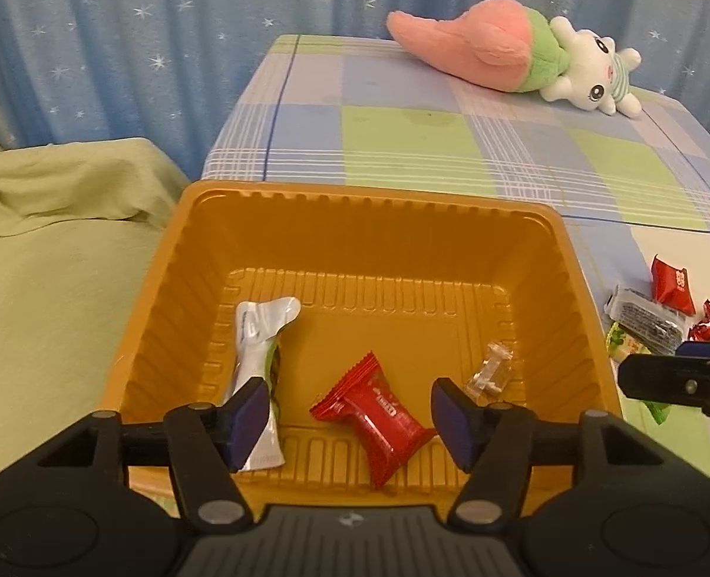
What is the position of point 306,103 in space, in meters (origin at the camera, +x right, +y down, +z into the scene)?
(-0.057, -0.220, 0.489)

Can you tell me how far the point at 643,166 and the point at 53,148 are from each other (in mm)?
1064

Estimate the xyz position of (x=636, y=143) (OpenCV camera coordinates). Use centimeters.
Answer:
(40.3, -20.4, 50.7)

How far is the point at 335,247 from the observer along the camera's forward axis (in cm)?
31.7

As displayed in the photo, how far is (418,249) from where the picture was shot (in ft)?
1.03

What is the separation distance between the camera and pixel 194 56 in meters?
0.73

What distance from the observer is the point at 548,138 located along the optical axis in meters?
0.48

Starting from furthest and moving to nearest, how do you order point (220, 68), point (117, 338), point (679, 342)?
point (220, 68), point (117, 338), point (679, 342)

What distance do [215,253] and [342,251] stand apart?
9.3cm

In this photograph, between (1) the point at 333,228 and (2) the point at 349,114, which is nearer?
(1) the point at 333,228

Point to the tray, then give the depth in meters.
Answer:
(362, 213), 0.300 meters

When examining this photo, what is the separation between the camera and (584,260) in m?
0.36

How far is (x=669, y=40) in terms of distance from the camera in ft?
1.98

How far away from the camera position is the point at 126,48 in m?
0.69

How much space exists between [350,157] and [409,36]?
0.882ft

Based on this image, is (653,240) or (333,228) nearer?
(333,228)

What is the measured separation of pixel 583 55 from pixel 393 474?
0.58m

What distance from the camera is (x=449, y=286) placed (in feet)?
1.08
